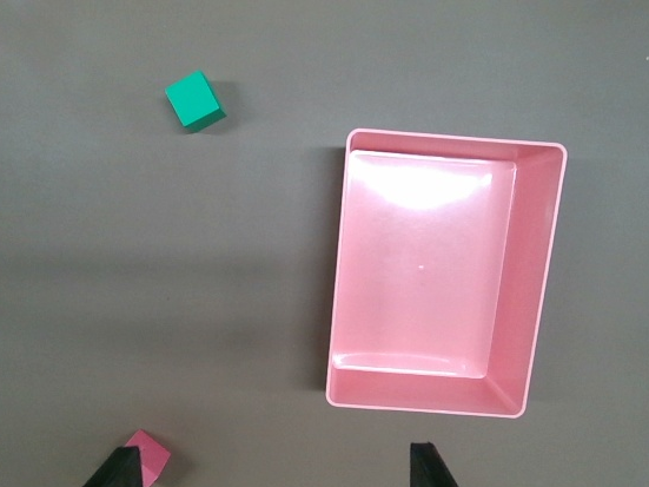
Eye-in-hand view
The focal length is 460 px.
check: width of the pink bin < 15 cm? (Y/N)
N
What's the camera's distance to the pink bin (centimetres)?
The camera is 52.1 cm from the pink bin.
